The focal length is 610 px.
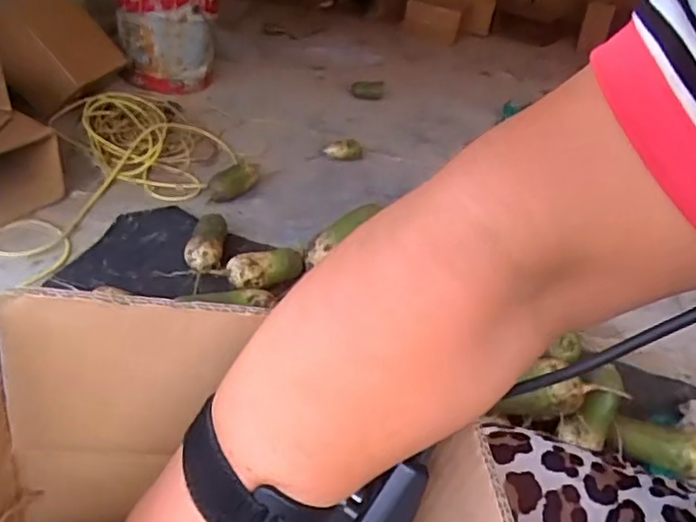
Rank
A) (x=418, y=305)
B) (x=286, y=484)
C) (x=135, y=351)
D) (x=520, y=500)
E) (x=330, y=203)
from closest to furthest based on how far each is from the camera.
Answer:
(x=418, y=305) < (x=286, y=484) < (x=135, y=351) < (x=520, y=500) < (x=330, y=203)

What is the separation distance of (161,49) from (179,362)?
4.495 ft

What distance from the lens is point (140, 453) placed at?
1.117 ft

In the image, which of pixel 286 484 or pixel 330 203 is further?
pixel 330 203

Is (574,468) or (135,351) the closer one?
(135,351)

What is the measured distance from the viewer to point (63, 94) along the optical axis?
4.537ft

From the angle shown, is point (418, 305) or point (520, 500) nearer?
point (418, 305)

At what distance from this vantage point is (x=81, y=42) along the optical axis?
4.614ft

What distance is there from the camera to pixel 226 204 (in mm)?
1251

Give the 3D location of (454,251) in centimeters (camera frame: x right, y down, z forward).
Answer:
(3.7, -0.4, 21.1)

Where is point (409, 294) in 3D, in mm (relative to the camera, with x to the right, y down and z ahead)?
(21, 12, 215)

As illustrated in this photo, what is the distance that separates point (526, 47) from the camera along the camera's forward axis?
6.601ft

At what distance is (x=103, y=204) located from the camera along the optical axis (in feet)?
3.953

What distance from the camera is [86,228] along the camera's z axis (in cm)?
115.2

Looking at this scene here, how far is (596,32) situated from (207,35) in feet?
4.762

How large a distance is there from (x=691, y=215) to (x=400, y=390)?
4.41 inches

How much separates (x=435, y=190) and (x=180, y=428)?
0.198 meters

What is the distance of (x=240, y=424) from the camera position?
0.237m

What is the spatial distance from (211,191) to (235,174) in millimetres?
58

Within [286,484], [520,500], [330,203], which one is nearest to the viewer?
[286,484]

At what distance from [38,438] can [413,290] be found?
0.229 m

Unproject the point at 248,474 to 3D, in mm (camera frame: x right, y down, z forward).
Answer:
(-37, 80, 235)

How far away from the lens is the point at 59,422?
1.057 ft
